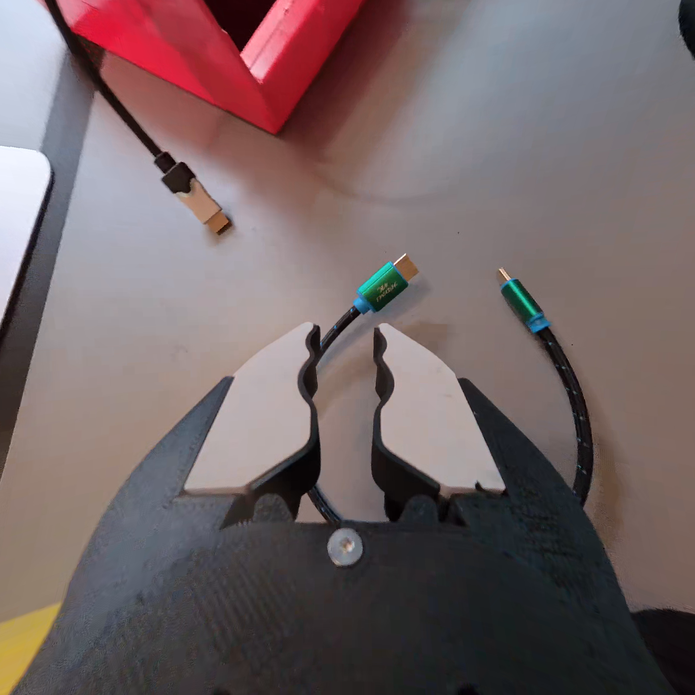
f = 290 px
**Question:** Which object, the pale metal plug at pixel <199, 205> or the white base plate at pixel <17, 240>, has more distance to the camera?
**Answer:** white base plate

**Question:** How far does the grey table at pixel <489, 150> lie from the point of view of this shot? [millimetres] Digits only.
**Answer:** 199

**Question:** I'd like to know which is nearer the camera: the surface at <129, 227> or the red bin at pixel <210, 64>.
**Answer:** red bin at pixel <210, 64>

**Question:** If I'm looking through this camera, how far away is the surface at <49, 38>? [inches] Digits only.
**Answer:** 11

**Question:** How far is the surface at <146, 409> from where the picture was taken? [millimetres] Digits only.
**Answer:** 220

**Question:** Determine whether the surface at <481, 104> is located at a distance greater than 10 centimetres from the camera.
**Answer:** yep

